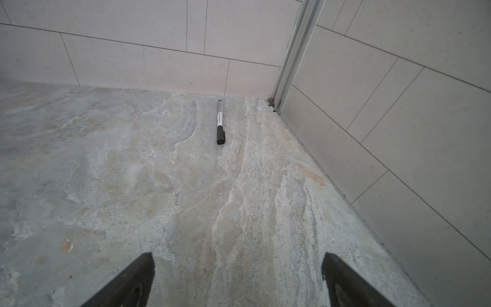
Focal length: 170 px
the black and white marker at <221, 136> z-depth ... 11.6 inches
